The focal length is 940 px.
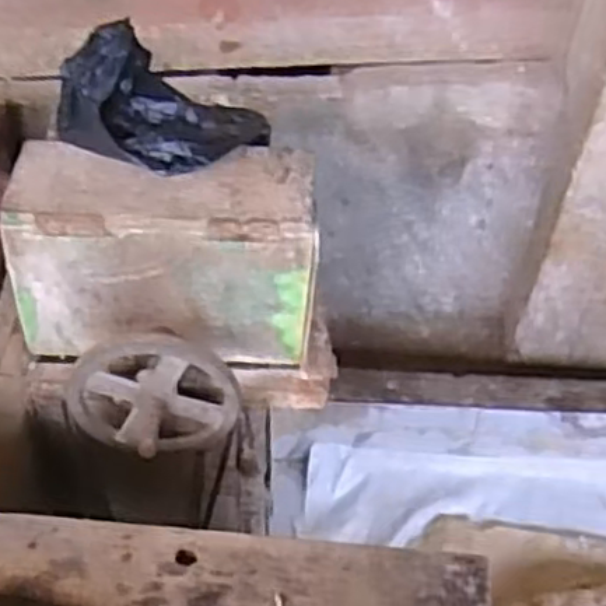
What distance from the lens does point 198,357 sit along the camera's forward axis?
1.033m

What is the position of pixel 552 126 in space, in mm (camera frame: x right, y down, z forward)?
(470, -334, 1897)

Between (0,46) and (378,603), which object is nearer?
(378,603)

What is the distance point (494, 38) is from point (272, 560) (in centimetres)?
132.3

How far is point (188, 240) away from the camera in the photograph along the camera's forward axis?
3.365 ft

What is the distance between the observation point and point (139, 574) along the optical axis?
0.770m

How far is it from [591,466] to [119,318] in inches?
42.00

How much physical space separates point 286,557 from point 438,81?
4.087 ft

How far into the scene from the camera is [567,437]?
1801mm

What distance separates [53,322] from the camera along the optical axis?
3.694 feet

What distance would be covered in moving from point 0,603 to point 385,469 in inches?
43.69

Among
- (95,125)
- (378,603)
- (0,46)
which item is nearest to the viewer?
(378,603)

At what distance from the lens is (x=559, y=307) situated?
1.957 meters

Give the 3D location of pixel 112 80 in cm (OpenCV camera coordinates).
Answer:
(-21.3, -24.7, 104.6)

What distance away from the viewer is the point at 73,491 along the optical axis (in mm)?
1195

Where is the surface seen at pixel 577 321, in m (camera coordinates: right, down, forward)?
(0.547, 0.041, 1.976)

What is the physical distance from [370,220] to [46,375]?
3.149 feet

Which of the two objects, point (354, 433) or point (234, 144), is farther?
point (354, 433)

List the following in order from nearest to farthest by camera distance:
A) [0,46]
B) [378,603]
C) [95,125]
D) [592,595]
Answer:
1. [378,603]
2. [95,125]
3. [592,595]
4. [0,46]

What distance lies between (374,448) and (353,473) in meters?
0.065

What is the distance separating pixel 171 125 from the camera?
110.1 centimetres

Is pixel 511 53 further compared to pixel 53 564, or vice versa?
pixel 511 53

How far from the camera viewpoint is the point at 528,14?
1807 millimetres
